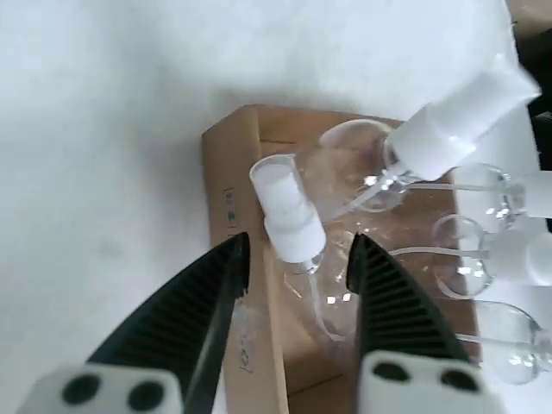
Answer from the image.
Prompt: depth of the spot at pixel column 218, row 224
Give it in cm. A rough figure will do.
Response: 21 cm

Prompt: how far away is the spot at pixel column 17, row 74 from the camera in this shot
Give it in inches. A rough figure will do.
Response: 7 in

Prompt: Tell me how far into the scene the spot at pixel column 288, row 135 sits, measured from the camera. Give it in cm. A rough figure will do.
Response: 23 cm

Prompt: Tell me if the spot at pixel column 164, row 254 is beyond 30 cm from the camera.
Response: No

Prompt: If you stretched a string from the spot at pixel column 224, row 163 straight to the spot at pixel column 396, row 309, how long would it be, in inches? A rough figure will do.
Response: 5 in

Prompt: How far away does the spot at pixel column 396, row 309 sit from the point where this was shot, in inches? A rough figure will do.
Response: 4 in

